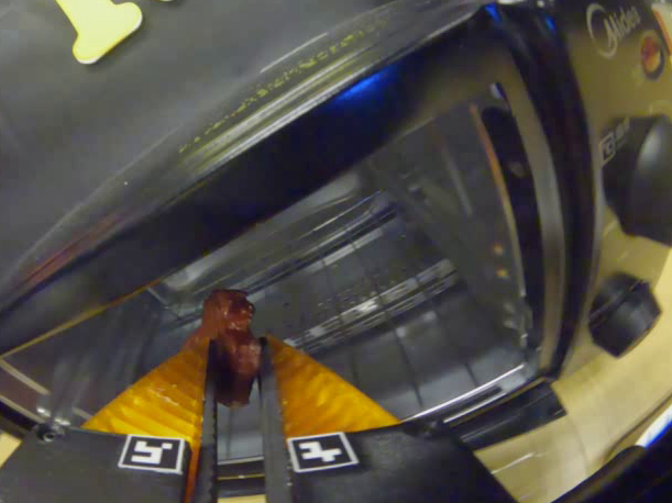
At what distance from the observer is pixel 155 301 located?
29.1 cm

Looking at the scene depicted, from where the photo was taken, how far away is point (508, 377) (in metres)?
0.14

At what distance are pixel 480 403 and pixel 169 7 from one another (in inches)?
21.15

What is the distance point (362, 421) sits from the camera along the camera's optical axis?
0.09 meters

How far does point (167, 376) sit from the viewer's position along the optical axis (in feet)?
0.35

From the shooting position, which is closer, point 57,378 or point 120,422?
point 120,422

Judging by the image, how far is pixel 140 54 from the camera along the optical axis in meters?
0.33

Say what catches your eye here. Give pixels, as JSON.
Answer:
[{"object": "open door", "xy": [495, 415]}, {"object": "wire rack", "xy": [374, 297]}, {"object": "black toaster oven", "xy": [516, 42]}]

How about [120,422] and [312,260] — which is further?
[312,260]

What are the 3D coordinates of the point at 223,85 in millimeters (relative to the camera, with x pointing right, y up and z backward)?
(-131, 237, -379)

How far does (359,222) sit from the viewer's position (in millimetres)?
285

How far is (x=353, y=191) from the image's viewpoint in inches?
11.46

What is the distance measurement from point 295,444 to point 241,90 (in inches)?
17.13

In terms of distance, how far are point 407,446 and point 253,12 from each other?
48.7cm

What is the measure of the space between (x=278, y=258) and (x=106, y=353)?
0.16 metres

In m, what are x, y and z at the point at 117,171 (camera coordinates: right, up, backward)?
(-0.289, 0.118, -0.396)

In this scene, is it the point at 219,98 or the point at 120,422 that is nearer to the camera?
the point at 120,422

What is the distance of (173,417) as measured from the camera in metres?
0.08
